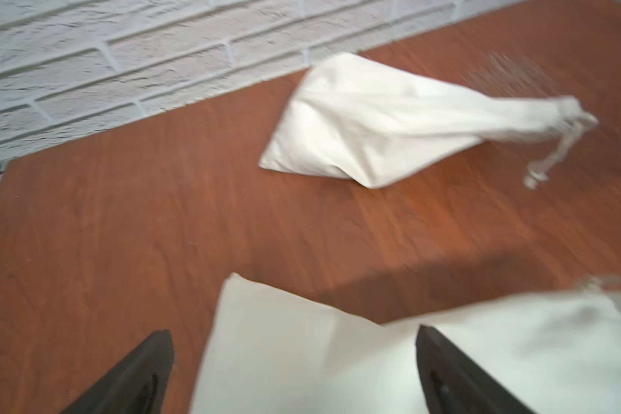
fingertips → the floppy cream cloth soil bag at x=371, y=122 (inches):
9.2
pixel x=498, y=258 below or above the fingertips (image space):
above
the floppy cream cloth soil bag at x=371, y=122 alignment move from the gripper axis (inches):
3.2 right; 1.0 up
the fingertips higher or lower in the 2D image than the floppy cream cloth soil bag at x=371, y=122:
lower
